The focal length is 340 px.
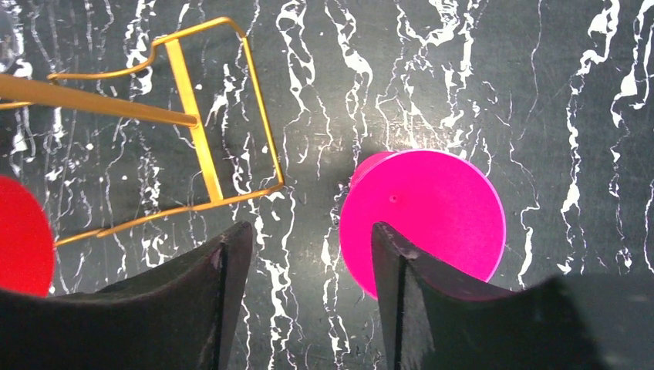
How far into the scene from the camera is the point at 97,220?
359mm

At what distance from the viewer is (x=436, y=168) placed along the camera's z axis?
166mm

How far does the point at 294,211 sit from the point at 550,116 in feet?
0.848

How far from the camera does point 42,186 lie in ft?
1.180

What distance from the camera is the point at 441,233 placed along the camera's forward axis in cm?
17.6

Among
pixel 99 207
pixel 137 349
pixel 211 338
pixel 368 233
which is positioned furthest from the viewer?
pixel 99 207

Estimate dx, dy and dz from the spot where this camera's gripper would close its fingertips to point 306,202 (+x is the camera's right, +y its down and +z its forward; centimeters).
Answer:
(-1.3, -0.4, 18.8)

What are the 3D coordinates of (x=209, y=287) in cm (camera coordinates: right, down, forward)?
(-3.3, 2.8, 9.4)

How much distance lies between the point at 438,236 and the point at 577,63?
0.249 metres

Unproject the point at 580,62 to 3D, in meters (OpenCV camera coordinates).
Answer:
(0.228, -0.114, 0.298)

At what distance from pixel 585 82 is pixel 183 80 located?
35.8cm

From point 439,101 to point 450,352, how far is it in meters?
0.288

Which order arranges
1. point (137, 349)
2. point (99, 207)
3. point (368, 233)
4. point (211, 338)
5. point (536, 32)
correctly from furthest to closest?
point (99, 207)
point (536, 32)
point (368, 233)
point (211, 338)
point (137, 349)

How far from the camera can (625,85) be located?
29.8 cm

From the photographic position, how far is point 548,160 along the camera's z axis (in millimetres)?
312

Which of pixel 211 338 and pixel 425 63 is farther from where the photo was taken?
pixel 425 63

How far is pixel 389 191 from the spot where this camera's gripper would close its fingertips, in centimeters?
4.9

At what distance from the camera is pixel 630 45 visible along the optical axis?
29.3 cm

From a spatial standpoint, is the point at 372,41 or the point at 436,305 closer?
the point at 436,305

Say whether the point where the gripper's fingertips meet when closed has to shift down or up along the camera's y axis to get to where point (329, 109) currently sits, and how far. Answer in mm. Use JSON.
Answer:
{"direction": "up", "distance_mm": 93}

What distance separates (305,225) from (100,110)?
0.672 ft

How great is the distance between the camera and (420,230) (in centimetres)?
17.9

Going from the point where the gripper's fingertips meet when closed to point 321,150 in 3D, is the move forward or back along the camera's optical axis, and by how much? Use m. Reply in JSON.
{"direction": "forward", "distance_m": 0.180}

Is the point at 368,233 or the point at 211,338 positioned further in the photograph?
the point at 368,233

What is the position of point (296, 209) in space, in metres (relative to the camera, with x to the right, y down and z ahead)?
(-0.031, 0.021, 0.339)

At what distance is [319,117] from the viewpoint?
325mm

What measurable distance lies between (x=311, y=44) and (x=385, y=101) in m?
0.089
